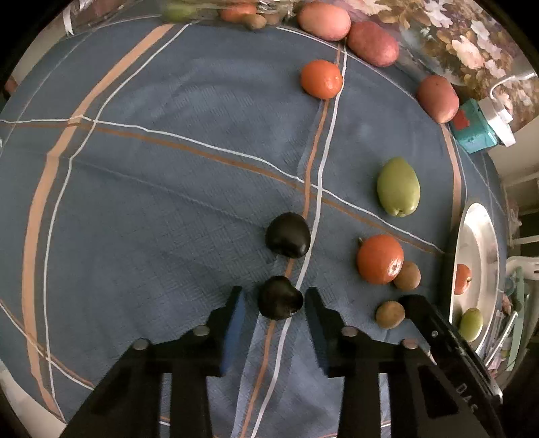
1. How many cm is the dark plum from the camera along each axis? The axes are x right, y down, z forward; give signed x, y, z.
(0.4, 3.4, 11.1)
